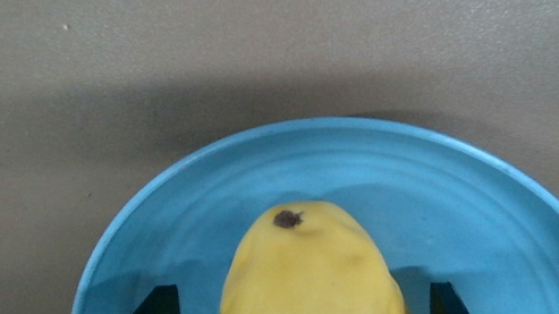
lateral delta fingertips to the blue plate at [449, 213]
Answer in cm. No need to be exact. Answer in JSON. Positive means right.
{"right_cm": 5}
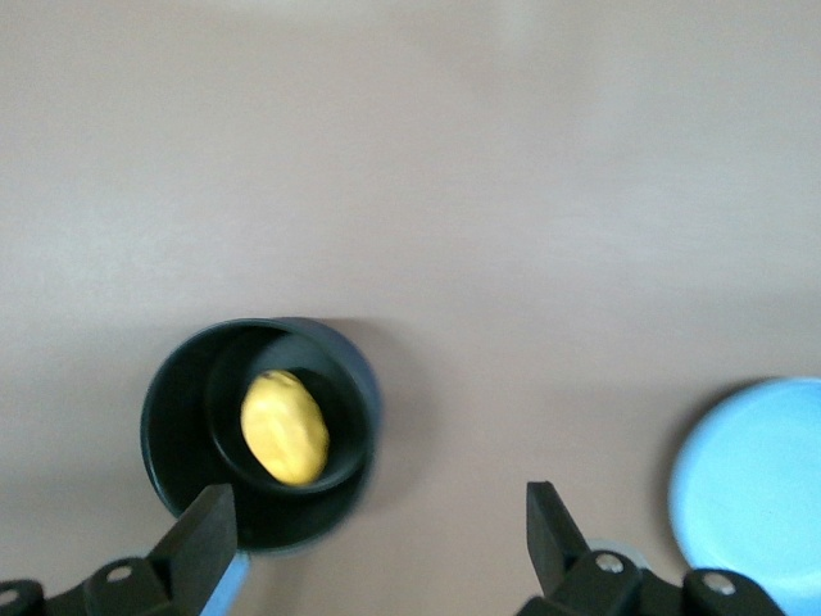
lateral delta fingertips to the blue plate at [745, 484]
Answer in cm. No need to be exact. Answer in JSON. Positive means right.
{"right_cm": 29}
